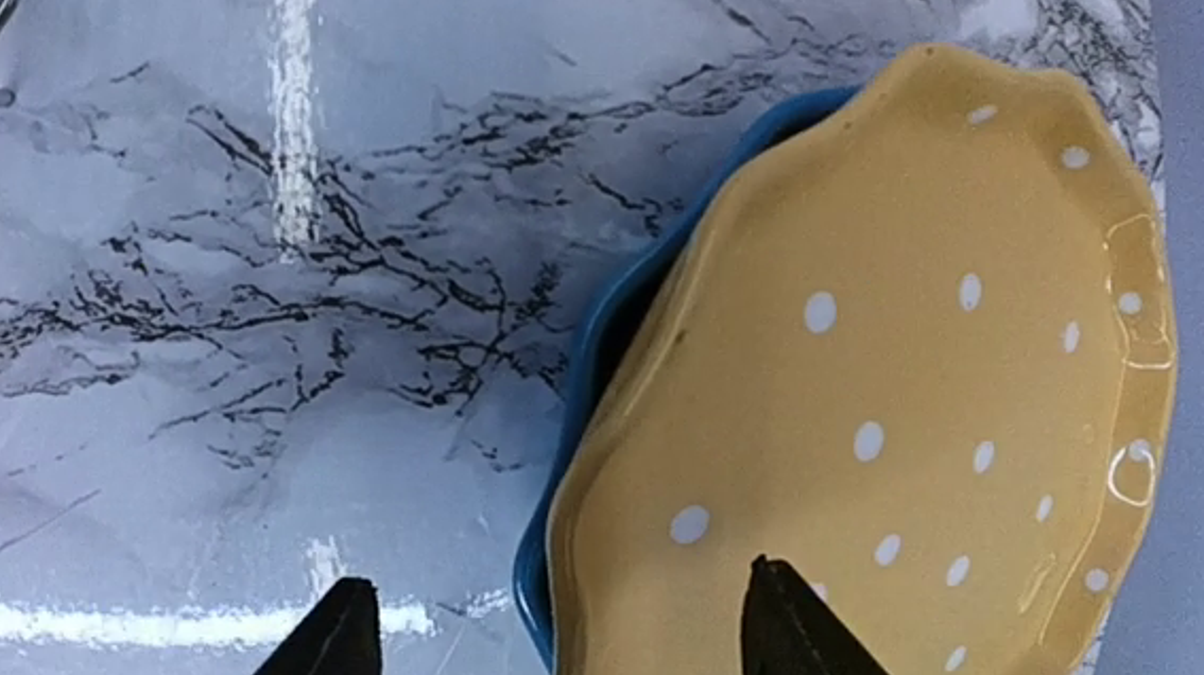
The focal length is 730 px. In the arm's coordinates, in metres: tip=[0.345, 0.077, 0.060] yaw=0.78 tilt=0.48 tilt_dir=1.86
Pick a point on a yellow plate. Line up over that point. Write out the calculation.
Yellow plate: pixel (892, 383)
Where the gripper would land: (491, 485)
Error right in the image ≈ 0.076 m
Error up in the image ≈ 0.021 m
Image right, in the arm's axes = (cos(yaw), sin(yaw)) = (cos(0.78), sin(0.78)) = (0.711, 0.703)
Image up, in the arm's axes = (-sin(yaw), cos(yaw)) = (-0.703, 0.711)
Move = error right × image right + error up × image up = 0.076 × (0.711, 0.703) + 0.021 × (-0.703, 0.711) = (0.039, 0.068) m
Target = tip + move = (0.345, 0.077) + (0.039, 0.068) = (0.384, 0.145) m
Distance to move = √(0.039² + 0.068²) = 0.078 m
Lined up to begin with (within 0.02 m)? 0.078 ≥ 0.02, so no
